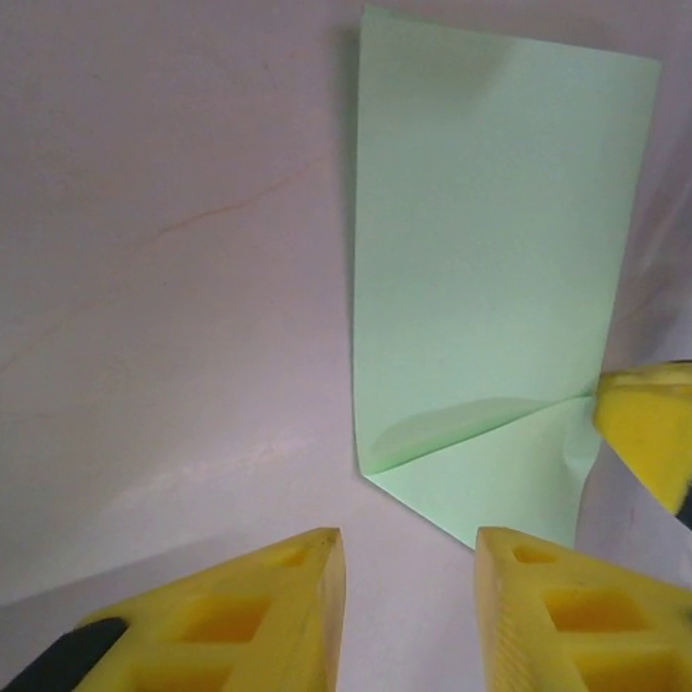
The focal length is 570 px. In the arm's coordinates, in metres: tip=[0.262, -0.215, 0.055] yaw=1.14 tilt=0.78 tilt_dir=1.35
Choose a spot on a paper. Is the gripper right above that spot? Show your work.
Paper: at (500, 144)
Spot straight below the gripper: (279, 470)
Offset right in the picture ≈ 0.068 m
Offset up in the picture ≈ 0.067 m
Picture right, in the arm's axes = (cos(yaw), sin(yaw)) = (cos(1.14), sin(1.14)) = (0.418, 0.909)
Picture up, in the arm's axes = (-sin(yaw), cos(yaw)) = (-0.909, 0.418)
Move = offset right × picture right + offset up × picture up = 0.068 × (0.418, 0.909) + 0.067 × (-0.909, 0.418) = (-0.032, 0.090) m
New position = tip + move = (0.262, -0.215) + (-0.032, 0.090) = (0.230, -0.125) m
Distance to move = √((-0.032)² + 0.090²) = 0.096 m
Lined up (within 0.02 m)? 0.096 ≥ 0.02, so no
